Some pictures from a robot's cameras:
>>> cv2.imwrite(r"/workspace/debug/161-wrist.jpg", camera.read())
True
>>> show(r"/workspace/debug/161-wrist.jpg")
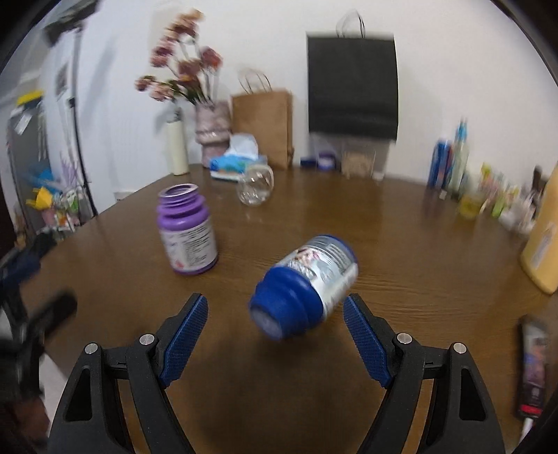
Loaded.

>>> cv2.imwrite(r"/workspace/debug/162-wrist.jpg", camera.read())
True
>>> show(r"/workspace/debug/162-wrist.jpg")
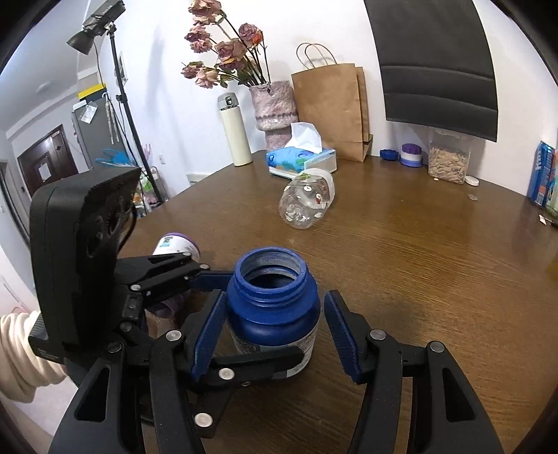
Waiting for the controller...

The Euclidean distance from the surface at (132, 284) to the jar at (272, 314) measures 10 cm.
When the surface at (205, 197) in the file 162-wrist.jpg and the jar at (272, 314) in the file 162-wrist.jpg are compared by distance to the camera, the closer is the jar at (272, 314) in the file 162-wrist.jpg.
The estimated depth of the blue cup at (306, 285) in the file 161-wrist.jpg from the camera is 15 cm.
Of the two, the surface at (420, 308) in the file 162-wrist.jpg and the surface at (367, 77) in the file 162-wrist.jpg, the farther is the surface at (367, 77) in the file 162-wrist.jpg.
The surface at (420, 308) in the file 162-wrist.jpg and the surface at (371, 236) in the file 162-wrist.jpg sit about 12 cm from each other.
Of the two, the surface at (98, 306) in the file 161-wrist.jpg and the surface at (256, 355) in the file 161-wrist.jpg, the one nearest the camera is the surface at (256, 355) in the file 161-wrist.jpg.
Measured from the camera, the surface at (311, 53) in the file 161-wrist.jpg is 42 cm away.
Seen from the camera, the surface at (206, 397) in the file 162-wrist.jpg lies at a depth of 7 cm.
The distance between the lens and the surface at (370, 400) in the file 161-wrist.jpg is 11 cm.
